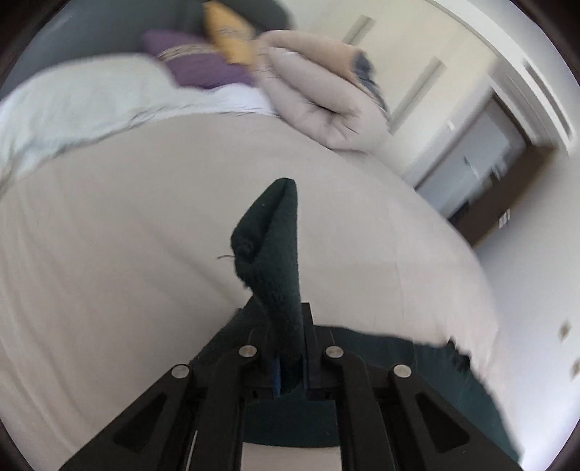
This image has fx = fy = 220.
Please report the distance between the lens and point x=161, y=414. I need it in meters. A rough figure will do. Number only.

0.05

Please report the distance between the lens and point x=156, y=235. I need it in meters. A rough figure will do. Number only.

0.22

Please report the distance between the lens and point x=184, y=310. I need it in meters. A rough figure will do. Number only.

0.19

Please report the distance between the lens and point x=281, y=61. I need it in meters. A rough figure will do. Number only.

0.69

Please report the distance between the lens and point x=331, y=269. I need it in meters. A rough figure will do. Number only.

0.34

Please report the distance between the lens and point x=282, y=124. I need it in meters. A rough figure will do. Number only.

0.79

